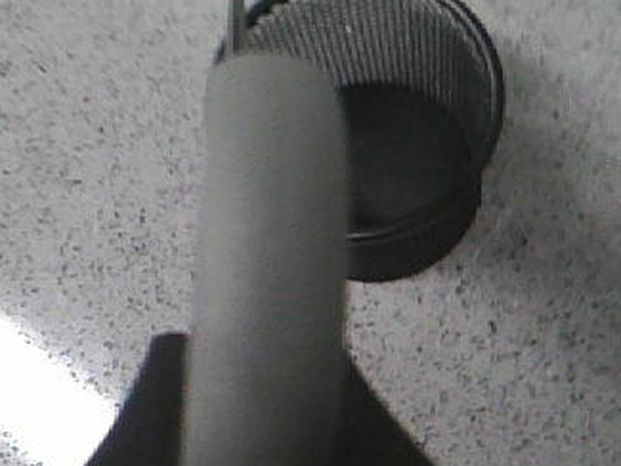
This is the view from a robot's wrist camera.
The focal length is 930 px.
Operator: What's the distance from my viewpoint to the spot at (323, 62)?
Robot: 33.5 cm
Operator: What's the distance from my viewpoint to the spot at (585, 111)?
Robot: 36.8 cm
Operator: What's the distance from my viewpoint to the spot at (176, 331)?
Robot: 37.7 cm
Operator: What's the distance from my viewpoint to the spot at (182, 56)?
Robot: 39.4 cm
Operator: What's the distance from my viewpoint to the spot at (585, 63)?
Robot: 37.2 cm
